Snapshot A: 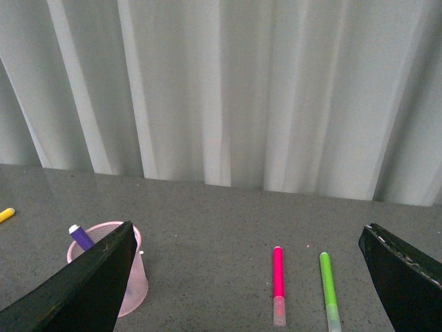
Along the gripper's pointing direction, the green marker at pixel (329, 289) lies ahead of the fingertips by 18 centimeters.
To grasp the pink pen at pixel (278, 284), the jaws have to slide right.
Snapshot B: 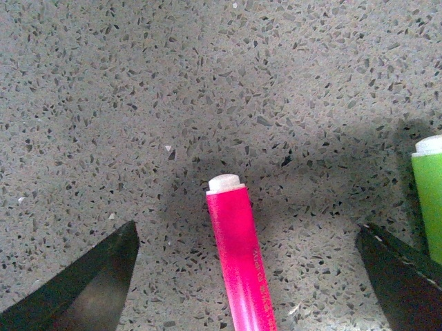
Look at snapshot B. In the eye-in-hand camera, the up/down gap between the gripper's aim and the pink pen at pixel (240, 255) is 1 centimeter down.
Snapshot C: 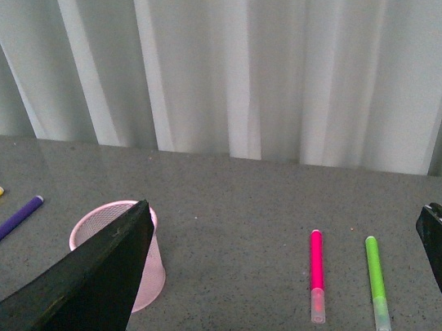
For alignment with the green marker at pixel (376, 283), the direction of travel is right.
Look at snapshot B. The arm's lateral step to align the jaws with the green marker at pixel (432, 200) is 6 centimeters to the right.
